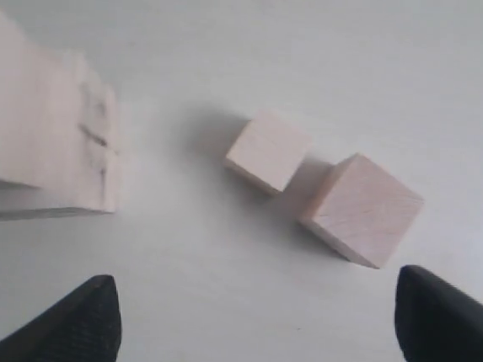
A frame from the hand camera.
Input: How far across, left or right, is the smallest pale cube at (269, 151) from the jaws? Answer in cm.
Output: 1.2 to the right
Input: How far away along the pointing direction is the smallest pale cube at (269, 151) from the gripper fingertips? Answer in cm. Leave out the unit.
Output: 14.2
